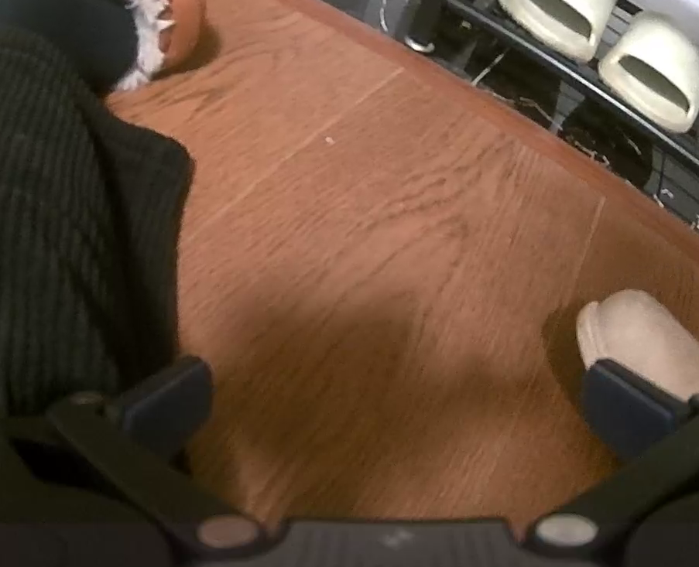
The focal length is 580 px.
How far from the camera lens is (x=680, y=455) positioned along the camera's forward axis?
7.3cm

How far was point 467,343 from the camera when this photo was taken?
1.016 ft

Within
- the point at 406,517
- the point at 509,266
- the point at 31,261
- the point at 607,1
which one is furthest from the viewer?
the point at 607,1

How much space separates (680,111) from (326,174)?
343mm

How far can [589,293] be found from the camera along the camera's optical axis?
355 mm

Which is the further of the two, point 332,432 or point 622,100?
point 622,100

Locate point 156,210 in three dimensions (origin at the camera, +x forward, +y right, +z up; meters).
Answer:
(0.283, -0.100, 0.036)

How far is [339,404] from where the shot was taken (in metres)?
0.271

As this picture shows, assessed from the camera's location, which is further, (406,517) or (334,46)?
(334,46)

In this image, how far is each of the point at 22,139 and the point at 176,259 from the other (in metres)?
0.108

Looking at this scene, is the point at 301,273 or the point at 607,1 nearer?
the point at 301,273

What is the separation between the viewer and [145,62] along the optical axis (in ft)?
1.137

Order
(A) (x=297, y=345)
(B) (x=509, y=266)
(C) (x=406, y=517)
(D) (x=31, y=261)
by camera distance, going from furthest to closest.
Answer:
(B) (x=509, y=266)
(A) (x=297, y=345)
(C) (x=406, y=517)
(D) (x=31, y=261)

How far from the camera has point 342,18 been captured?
1.558 feet

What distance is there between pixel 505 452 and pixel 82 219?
224 mm

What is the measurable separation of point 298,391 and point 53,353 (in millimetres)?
133

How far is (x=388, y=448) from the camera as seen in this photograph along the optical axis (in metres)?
0.264

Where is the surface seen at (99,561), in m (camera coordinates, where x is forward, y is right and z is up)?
(0.056, -0.029, -0.032)

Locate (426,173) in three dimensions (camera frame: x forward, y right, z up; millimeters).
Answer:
(380, 51, 74)

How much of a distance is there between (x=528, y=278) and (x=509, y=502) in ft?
0.479

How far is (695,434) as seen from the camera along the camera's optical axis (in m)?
0.078

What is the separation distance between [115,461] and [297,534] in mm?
32

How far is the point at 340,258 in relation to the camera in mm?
322
